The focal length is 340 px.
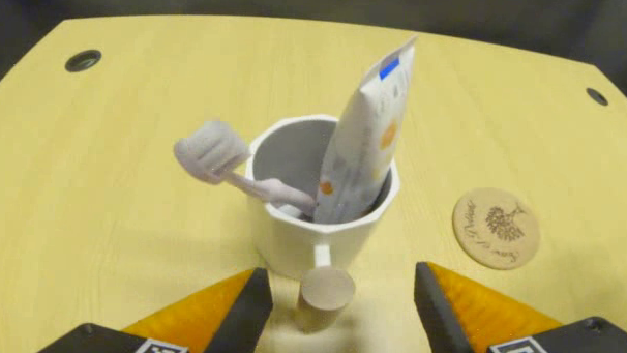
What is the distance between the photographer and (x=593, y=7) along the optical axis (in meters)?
0.448

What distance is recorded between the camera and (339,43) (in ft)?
1.650

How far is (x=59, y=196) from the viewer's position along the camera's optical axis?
0.904ft

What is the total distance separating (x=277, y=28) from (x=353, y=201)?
0.460 metres

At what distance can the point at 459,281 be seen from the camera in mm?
129

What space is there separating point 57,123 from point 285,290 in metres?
0.359

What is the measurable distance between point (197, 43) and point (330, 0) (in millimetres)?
262

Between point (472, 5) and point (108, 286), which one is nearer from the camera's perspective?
point (108, 286)

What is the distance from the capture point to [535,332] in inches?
3.12

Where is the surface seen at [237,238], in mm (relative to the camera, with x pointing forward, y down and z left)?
(283, 63, 67)

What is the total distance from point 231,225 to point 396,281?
0.154m

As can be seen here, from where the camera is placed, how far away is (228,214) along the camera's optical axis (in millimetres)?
296

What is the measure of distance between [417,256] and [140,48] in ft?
1.688

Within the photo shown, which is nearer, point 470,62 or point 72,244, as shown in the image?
point 72,244

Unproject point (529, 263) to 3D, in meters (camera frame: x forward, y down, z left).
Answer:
(0.277, 0.111, -0.214)

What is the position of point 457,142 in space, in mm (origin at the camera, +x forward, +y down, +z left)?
(379, -44, -178)

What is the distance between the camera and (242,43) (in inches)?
18.71

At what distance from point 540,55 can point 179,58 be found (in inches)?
29.51

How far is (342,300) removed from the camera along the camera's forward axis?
145 mm

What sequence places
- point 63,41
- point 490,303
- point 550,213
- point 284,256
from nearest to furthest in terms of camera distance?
point 490,303 → point 284,256 → point 550,213 → point 63,41

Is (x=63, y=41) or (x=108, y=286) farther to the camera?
(x=63, y=41)

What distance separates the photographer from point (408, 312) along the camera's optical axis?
24.9 cm

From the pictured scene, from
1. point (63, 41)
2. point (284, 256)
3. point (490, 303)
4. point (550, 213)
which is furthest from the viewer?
point (63, 41)
